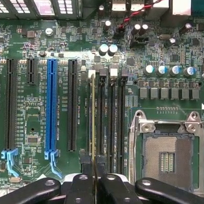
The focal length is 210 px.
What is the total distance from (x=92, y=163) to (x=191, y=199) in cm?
7.0

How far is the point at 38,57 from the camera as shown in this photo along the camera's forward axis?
20.3 centimetres

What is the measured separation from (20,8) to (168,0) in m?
0.13

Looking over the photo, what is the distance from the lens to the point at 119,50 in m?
0.21

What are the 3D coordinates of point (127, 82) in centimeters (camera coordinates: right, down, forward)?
(2.6, -1.9, 21.1)

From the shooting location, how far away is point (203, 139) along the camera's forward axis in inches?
8.51

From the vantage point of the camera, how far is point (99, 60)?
20.8cm

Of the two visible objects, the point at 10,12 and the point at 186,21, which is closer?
the point at 10,12

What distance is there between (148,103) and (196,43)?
7.9 cm

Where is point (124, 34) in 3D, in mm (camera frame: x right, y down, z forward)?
(21, -66, 201)

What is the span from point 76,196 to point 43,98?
133 mm

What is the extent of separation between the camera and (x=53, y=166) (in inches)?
7.46

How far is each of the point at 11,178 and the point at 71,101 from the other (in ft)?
0.32

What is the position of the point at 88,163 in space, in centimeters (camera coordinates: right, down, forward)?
(-1.0, 4.2, 14.1)

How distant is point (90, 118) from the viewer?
20.4 cm

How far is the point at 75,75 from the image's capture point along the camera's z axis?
0.20 metres

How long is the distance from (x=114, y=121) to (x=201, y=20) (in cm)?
13.9

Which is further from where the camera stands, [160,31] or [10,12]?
[160,31]

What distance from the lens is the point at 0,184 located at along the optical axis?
19.8 centimetres

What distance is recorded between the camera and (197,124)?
0.700 feet
